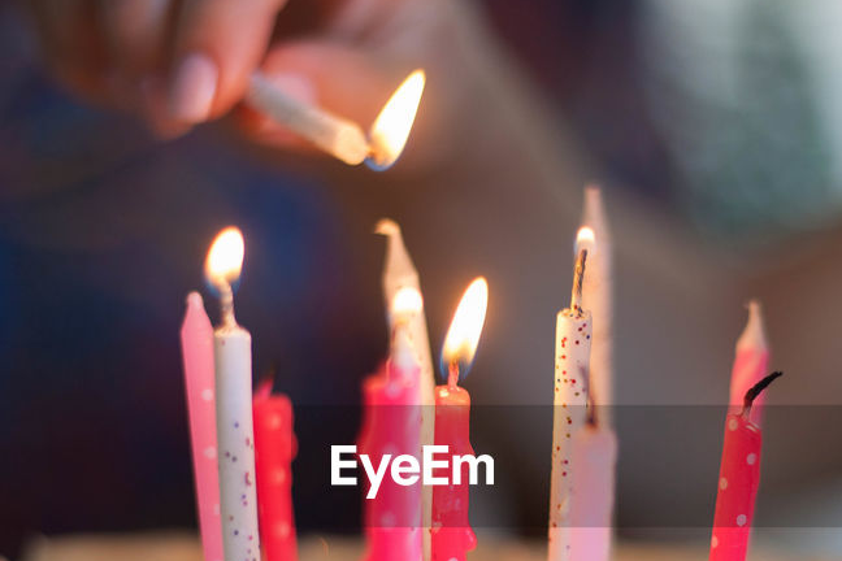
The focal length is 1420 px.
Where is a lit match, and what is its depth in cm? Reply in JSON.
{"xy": [339, 126], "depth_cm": 23.0}
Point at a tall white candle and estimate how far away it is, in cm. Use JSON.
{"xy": [237, 481], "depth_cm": 21.1}
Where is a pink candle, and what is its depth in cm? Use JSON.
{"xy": [732, 511], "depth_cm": 22.8}
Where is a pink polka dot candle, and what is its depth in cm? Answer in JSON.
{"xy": [393, 535], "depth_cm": 20.1}
